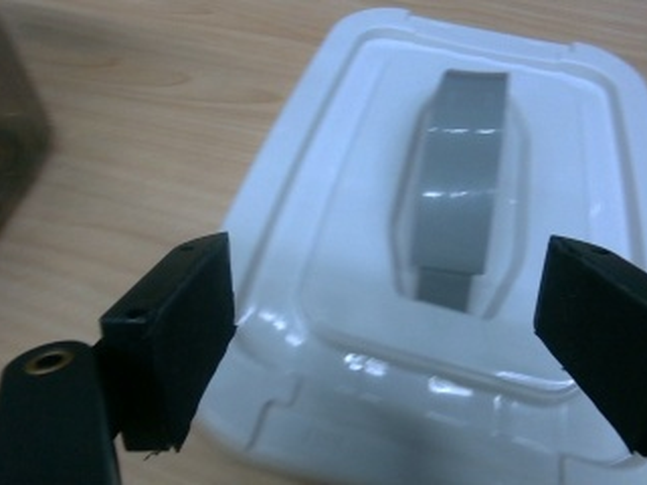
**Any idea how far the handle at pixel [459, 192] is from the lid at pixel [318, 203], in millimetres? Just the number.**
64

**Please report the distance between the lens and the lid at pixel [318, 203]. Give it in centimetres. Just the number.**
18.5

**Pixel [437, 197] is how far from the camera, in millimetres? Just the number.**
142

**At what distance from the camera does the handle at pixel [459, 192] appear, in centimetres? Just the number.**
14.1

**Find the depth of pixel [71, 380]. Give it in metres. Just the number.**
0.060

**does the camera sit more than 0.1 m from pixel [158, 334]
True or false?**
false

